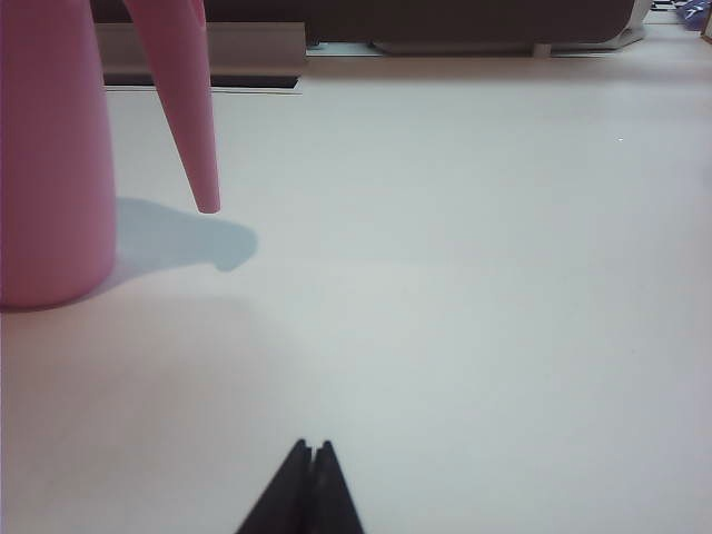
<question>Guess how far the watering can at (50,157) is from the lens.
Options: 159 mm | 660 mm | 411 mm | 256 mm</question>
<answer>256 mm</answer>
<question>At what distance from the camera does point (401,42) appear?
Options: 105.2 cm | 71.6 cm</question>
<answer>71.6 cm</answer>
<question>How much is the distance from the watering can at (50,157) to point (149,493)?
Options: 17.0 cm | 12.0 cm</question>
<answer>17.0 cm</answer>
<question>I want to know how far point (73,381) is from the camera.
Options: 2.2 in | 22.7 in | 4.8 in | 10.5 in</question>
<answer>10.5 in</answer>
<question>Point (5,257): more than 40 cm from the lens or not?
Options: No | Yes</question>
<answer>No</answer>
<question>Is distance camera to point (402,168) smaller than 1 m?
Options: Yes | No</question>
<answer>Yes</answer>
